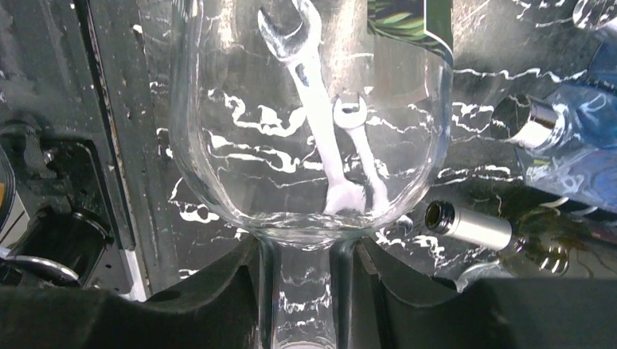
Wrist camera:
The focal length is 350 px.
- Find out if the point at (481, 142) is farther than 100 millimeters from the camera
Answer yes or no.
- yes
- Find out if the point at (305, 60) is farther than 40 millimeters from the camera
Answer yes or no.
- yes
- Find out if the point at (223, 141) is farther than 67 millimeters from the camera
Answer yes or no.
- yes
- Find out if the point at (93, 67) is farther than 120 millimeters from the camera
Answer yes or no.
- yes
